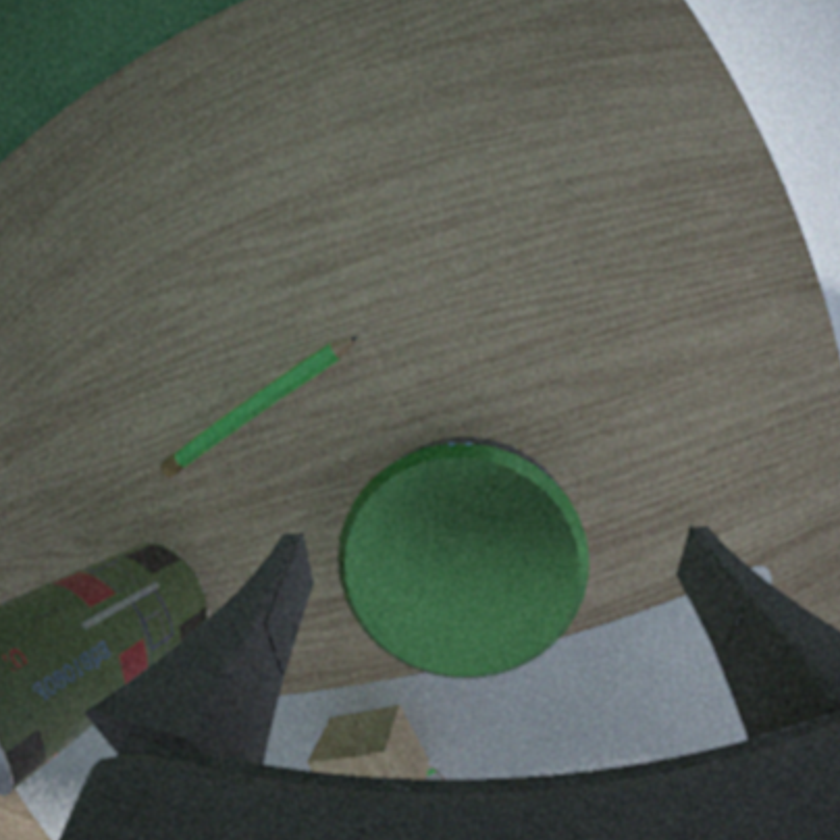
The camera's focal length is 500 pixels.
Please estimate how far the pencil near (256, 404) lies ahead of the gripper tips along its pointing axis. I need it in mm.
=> About 90 mm.
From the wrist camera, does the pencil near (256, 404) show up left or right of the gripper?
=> Looks like left.
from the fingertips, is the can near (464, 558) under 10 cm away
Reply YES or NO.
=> YES.
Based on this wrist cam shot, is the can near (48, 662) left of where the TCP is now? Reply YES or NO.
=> YES.
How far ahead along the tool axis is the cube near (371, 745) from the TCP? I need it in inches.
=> 0.7 in.
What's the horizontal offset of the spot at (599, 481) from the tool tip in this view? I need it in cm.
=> 4.5 cm to the right, approximately.
